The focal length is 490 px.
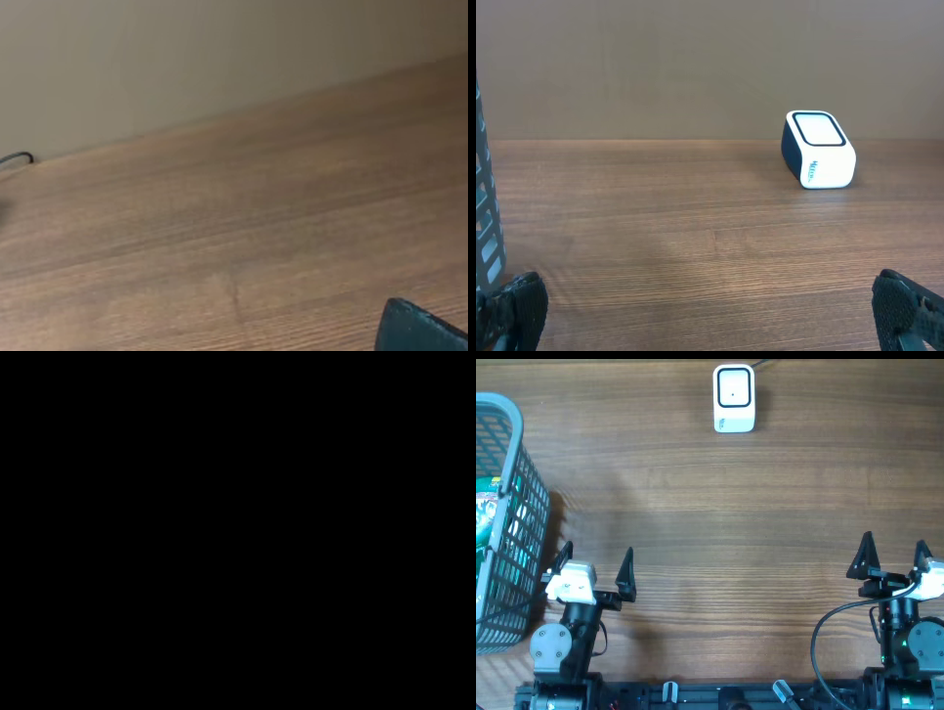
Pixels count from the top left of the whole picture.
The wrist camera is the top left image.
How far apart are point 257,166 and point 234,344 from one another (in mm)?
224

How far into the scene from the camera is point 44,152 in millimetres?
601

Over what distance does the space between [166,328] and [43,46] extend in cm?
36.4

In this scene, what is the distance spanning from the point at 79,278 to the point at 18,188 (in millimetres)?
207

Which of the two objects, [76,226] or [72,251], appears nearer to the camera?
[72,251]

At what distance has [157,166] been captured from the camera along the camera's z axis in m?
0.547

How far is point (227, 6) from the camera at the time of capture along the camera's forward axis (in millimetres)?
574

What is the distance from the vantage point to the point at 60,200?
20.19 inches

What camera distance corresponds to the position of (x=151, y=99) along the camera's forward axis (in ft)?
1.984

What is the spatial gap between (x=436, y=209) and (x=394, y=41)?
303mm

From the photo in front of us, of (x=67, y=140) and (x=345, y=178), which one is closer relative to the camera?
(x=345, y=178)

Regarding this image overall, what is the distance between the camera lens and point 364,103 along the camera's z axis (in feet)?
2.001

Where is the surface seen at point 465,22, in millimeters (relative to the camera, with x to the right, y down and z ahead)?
(285, -194, 666)

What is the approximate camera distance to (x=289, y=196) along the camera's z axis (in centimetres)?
46.5

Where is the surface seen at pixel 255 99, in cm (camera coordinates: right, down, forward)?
(2.6, -9.8, 64.3)

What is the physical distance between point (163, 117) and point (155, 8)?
13.8 centimetres

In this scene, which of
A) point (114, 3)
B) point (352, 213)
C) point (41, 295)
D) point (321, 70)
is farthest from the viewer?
point (321, 70)

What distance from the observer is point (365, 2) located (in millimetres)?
618

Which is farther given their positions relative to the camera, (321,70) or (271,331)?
(321,70)

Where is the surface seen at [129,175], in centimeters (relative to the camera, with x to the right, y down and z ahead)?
(-11.6, 0.0, 53.8)

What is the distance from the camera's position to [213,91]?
622 millimetres

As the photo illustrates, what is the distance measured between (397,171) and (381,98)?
0.163 m

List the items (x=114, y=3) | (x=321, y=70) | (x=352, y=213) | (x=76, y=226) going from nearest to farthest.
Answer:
(x=352, y=213) < (x=76, y=226) < (x=114, y=3) < (x=321, y=70)
